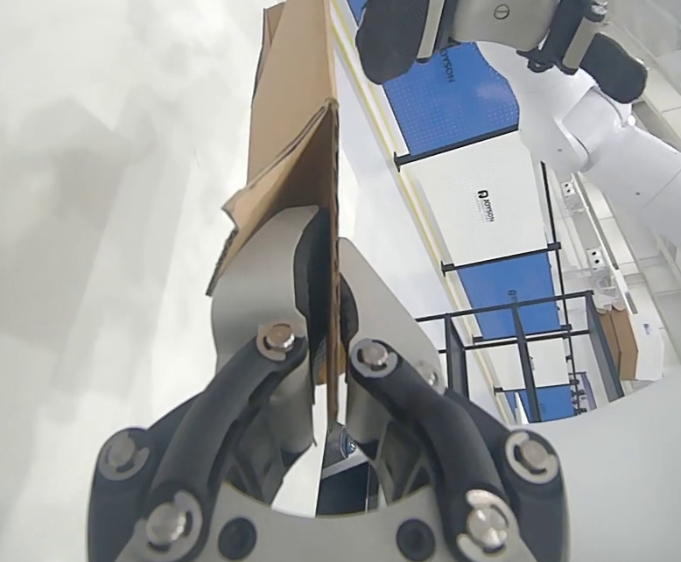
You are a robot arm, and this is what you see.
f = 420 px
> How far away from the viewer does the spot at pixel (151, 87) sit, in cm?
Approx. 29.4 cm.
> When you look at this picture and think about how far things are from the camera, which would you say is nearer, the spot at pixel (190, 267) or the spot at pixel (609, 382)?
The spot at pixel (190, 267).
> What is the depth value of the spot at pixel (46, 123), in cm?
Approx. 21.5 cm.
> Check: the spot at pixel (214, 240) nearer than 20 cm to camera?
No.
> Does the spot at pixel (225, 191) or the spot at pixel (60, 143) sit farther from the camera?
The spot at pixel (225, 191).
> What's the spatial distance between the spot at pixel (225, 191) and the spot at pixel (46, 123), in cm?
Approx. 16.1 cm.
